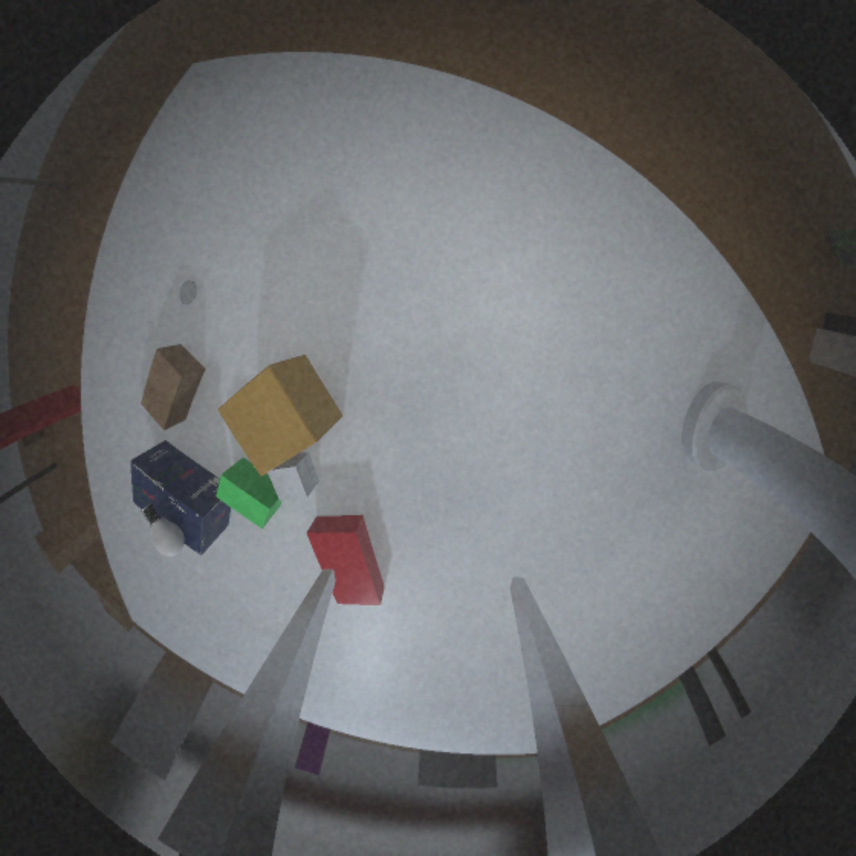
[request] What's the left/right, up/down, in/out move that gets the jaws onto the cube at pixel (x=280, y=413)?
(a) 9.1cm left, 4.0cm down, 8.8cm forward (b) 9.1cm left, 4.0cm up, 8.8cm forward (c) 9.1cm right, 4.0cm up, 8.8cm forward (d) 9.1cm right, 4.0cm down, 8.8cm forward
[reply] b
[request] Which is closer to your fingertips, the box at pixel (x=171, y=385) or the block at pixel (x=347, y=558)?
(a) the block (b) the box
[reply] a
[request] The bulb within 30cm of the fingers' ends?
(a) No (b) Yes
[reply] b
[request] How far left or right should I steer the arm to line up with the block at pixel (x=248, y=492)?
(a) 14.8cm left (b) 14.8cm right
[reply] a
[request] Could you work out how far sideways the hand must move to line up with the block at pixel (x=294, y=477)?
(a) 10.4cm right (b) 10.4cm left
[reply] b
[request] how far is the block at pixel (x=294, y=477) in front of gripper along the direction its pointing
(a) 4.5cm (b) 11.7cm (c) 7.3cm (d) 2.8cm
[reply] b
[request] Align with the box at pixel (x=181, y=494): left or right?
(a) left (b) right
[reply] a
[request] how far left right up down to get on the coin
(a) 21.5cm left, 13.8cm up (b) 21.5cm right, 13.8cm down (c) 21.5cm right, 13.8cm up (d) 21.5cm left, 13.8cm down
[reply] a
